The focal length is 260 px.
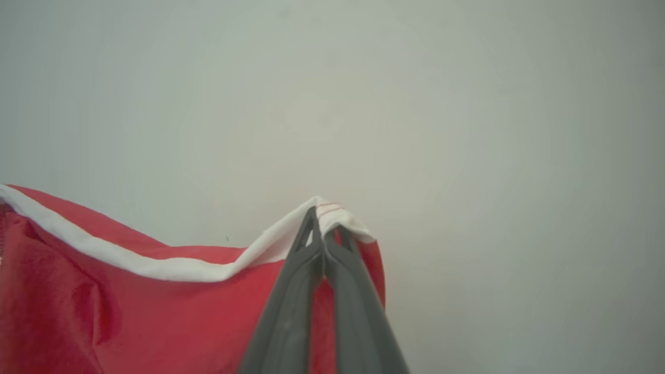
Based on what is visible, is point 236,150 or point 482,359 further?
point 236,150

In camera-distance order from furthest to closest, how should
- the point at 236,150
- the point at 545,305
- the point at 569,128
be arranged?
the point at 236,150 > the point at 545,305 > the point at 569,128

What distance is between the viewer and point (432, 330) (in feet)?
1.231

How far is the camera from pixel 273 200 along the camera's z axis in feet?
1.378

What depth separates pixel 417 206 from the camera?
13.33 inches

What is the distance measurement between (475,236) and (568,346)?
7.58 inches

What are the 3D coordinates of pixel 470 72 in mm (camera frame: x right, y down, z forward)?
(180, -174, 328)

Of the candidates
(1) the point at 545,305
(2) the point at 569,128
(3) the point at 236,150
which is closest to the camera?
(2) the point at 569,128

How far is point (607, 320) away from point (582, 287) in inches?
2.20

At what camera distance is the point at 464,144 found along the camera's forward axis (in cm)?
30.4

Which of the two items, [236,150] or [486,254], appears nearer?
[486,254]

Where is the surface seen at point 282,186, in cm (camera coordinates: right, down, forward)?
(-8.0, -3.3, 41.0)

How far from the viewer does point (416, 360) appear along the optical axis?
39.7 cm

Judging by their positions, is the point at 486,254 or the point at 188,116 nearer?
the point at 486,254

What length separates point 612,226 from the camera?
0.272 meters

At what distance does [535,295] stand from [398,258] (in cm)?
17.5

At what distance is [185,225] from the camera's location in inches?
19.21

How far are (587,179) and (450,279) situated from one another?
0.193 meters

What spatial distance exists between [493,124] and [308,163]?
24.5 centimetres

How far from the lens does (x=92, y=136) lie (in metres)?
0.510

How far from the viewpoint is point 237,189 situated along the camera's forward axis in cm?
44.5

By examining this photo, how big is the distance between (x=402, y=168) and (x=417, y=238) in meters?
0.098

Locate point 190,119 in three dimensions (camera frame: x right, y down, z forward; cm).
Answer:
(-25.7, -15.7, 45.7)
